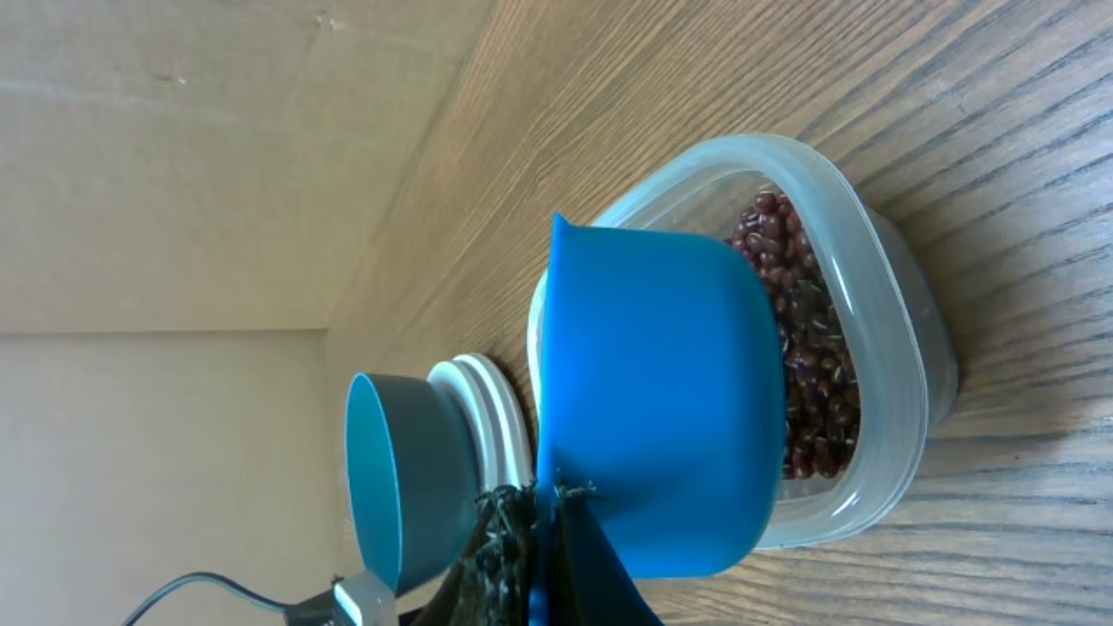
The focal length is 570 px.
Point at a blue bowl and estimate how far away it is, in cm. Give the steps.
Position in the image: (407, 437)
Edge pixels: (407, 378), (419, 585)
Size in the image = √((419 - 407)² + (585 - 378)²) = 207 px
True size ≈ 14.0 cm
Distance = focal length · true size / size in the image = 570 · 14.0 / 207 = 38.6 cm
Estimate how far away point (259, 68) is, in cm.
47.8
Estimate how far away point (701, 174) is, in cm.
17.3
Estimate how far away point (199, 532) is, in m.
1.023
